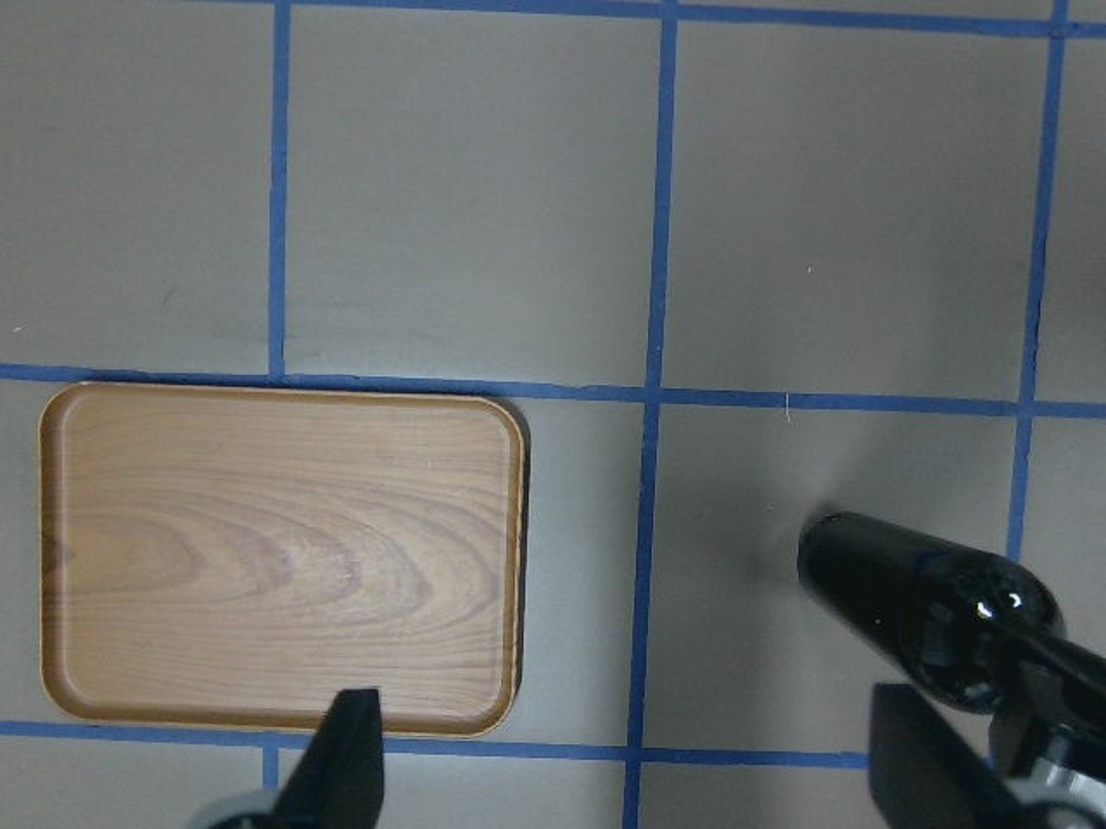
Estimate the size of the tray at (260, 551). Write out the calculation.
Real size: about 31.2 cm
Edges: (43, 550), (521, 568)
Size in pixels = sqrt((521 - 43)^2 + (568 - 550)^2) = 478 px
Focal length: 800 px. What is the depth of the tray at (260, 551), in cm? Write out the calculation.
Depth = focal length * real size / size in pixels = 800 * 31.2 / 478 = 52.2 cm
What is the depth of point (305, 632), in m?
0.525
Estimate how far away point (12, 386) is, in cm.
51.5
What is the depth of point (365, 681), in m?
0.527
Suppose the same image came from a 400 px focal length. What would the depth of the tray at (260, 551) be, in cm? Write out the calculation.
Depth = focal length * real size / size in pixels = 400 * 31.2 / 478 = 26.1 cm
